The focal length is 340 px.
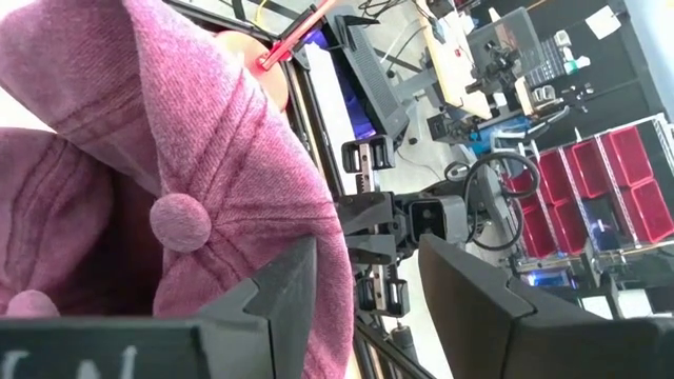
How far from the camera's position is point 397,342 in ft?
2.004

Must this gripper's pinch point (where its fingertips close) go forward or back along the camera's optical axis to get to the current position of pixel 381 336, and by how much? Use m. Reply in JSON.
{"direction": "forward", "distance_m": 0.432}

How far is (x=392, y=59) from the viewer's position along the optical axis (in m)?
2.499

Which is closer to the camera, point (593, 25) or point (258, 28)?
point (258, 28)

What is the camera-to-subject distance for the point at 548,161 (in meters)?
3.353

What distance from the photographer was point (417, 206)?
344mm

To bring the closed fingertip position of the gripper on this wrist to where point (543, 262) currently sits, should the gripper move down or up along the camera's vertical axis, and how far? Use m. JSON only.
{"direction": "down", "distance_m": 0.663}

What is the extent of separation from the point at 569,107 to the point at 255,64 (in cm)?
363.2

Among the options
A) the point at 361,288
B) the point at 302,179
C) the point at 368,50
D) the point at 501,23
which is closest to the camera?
the point at 302,179

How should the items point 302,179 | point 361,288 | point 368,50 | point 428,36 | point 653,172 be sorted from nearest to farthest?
point 302,179 < point 361,288 < point 368,50 < point 428,36 < point 653,172

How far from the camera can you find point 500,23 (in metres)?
2.242

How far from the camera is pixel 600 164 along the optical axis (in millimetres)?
3149

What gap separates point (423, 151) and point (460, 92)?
125.2 centimetres

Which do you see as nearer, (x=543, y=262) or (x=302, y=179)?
(x=302, y=179)

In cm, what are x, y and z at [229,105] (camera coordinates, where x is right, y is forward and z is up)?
(-3.4, 10.5, 2.7)

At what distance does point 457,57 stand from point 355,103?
0.921 meters

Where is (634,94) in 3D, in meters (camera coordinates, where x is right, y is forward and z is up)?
(2.628, 3.008, 0.879)

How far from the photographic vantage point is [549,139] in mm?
3366

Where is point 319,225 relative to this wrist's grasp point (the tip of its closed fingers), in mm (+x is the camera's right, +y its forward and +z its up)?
(-17, 5, 8)

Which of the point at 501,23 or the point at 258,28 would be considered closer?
the point at 258,28

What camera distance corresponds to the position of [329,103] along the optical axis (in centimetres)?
66.9

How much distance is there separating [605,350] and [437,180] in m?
3.105

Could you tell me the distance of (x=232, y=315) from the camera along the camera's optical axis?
5.9cm

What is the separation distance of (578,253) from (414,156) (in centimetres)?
195.6

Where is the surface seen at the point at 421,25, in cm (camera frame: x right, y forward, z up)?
(38.9, 161.0, 79.3)

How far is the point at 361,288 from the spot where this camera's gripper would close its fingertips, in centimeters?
26.5

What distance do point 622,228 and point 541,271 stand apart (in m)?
0.784
